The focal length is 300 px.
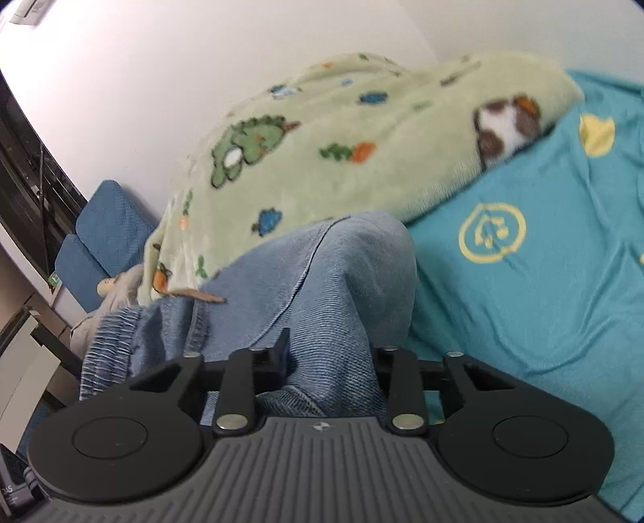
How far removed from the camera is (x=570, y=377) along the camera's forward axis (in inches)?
4.49

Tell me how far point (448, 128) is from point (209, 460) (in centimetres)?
35.3

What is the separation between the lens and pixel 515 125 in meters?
0.250

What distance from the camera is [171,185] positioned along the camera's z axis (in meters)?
1.013

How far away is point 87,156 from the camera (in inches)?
35.85

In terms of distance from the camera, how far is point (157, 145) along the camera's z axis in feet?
3.054

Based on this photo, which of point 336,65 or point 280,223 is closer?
point 280,223

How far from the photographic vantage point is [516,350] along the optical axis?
0.505 feet

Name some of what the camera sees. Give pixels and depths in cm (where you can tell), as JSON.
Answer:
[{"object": "trousers", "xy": [334, 281]}, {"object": "blue cushion", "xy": [100, 241], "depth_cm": 100.0}]

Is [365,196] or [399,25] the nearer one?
[365,196]

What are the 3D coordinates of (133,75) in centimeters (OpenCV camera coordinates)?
(-70.9, -69.0, 78.1)

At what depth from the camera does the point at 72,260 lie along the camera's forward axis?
1.002 m

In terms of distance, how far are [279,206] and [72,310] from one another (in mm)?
1739

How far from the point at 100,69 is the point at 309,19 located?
0.827 meters

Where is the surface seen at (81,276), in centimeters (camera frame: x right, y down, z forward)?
(-109.5, 6.9, 102.6)

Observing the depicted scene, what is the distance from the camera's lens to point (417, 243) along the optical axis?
306mm

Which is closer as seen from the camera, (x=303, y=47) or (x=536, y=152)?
(x=536, y=152)

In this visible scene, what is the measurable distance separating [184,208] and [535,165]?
58.1 centimetres
